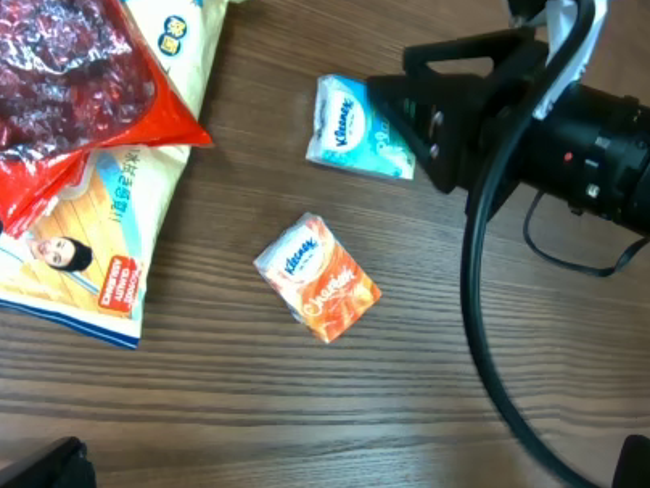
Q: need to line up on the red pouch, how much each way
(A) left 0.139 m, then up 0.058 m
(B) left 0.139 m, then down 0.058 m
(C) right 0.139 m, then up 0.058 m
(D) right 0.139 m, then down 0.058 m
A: A
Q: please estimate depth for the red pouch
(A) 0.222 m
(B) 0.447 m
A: A
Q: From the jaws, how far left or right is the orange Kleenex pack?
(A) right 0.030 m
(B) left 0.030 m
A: B
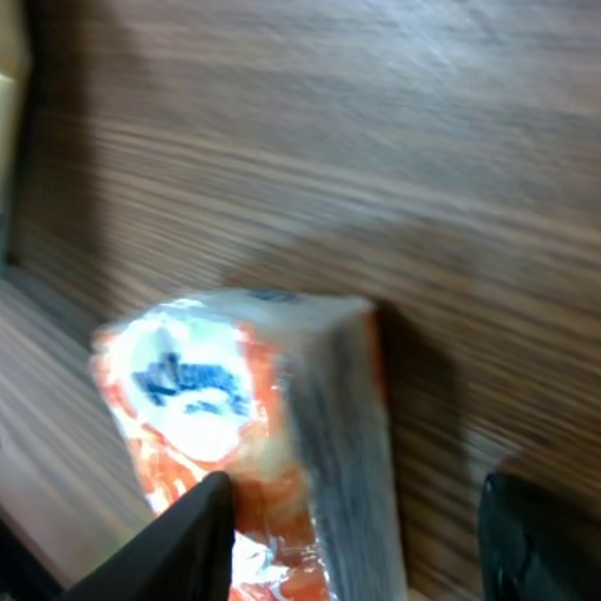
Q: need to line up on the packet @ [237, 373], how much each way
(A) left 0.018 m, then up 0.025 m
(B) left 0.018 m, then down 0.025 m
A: A
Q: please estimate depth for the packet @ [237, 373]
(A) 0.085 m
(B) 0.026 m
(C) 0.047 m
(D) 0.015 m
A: A
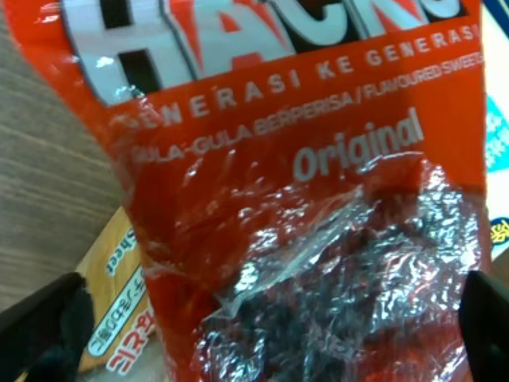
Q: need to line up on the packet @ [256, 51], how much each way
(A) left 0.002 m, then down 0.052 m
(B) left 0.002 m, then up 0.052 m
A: B
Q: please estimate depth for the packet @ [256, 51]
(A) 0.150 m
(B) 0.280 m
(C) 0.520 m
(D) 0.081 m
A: D
